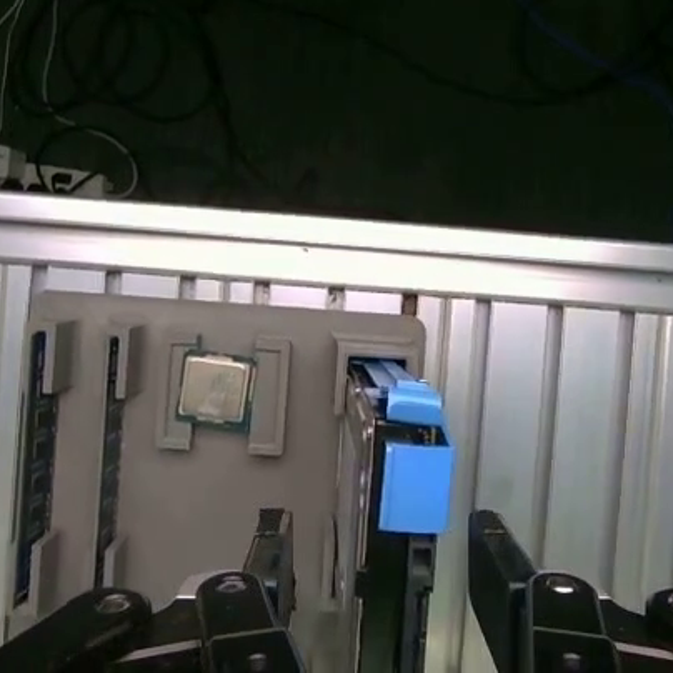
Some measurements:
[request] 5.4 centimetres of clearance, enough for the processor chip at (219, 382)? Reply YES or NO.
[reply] YES
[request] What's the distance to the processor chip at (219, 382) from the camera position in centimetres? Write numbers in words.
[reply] thirty-three centimetres
